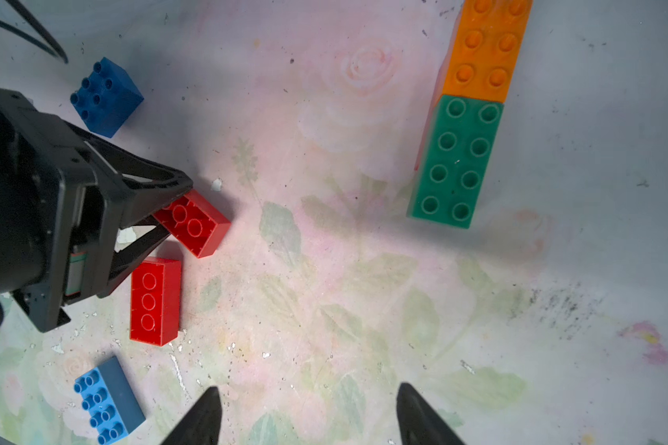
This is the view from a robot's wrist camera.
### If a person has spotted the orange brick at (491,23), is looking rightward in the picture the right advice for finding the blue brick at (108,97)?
no

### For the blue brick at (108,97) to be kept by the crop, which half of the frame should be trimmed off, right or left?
right

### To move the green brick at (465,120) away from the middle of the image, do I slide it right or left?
right

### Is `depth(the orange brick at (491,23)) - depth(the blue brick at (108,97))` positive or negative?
negative

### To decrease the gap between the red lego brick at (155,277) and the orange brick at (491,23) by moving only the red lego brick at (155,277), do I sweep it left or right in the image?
right

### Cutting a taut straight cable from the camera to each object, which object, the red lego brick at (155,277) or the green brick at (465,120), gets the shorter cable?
the green brick

